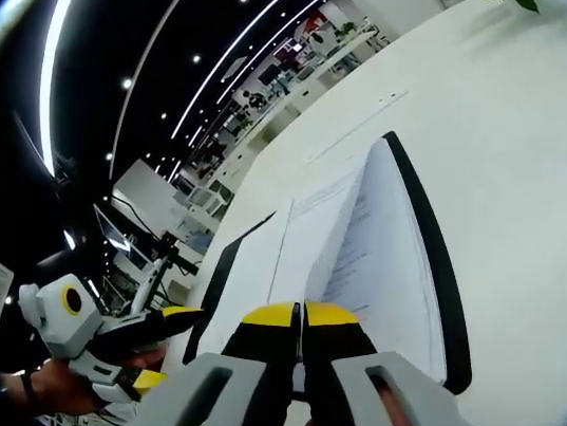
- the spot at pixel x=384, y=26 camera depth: 1.73 m
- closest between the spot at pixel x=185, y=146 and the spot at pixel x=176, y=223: the spot at pixel x=176, y=223
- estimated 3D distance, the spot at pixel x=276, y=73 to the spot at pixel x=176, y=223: 4.31 m
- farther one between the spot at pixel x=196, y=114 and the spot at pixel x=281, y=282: the spot at pixel x=196, y=114
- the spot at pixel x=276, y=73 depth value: 4.90 m
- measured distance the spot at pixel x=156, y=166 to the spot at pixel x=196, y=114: 1.72 m
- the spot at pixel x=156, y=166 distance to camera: 5.09 m
